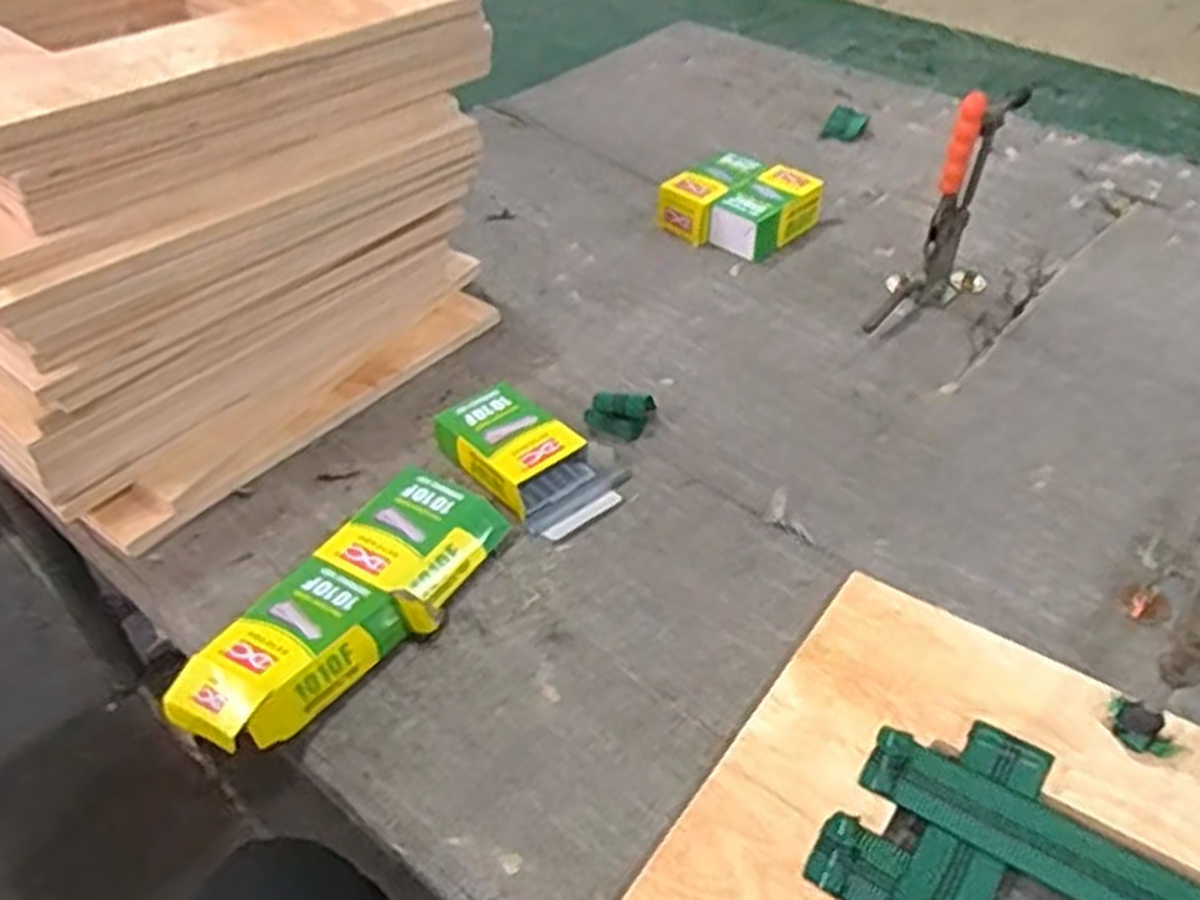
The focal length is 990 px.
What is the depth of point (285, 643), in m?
0.641
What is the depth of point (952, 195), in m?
0.916
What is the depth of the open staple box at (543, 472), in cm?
81.1
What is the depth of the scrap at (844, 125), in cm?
130.9
